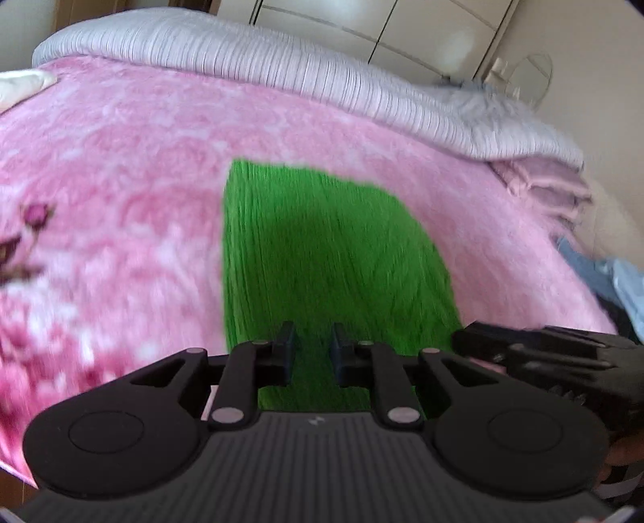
Can you tell me which is farther away, the spot at pixel column 332, row 48 or the spot at pixel column 336, row 133?
A: the spot at pixel column 336, row 133
B: the spot at pixel column 332, row 48
Answer: B
Tell me if the spot at pixel column 286, row 136 is nearer to the camera than 0.2 meters.
A: Yes
B: No
Answer: B
Quick one: depth of the spot at pixel column 268, row 50?
A: 2.53 meters
B: 5.10 meters
C: 1.25 meters
D: 0.62 meters
Answer: D
As seen in the photo, which lies farther from the camera: the spot at pixel column 143, row 299 or the spot at pixel column 213, row 75?
A: the spot at pixel column 213, row 75
B: the spot at pixel column 143, row 299
Answer: A
depth of the spot at pixel column 434, row 431
A: 0.19 meters
B: 0.05 meters
C: 0.10 meters
D: 0.03 meters
Answer: B
What's the spatial distance between the spot at pixel column 143, row 299 and the spot at pixel column 336, row 133?
A: 0.24 meters
B: 0.52 meters
C: 0.11 meters
D: 1.12 meters
Answer: B
How far off is the spot at pixel column 286, row 136 from the spot at pixel column 332, row 48?
A: 2.72 meters
B: 1.78 meters
Answer: B
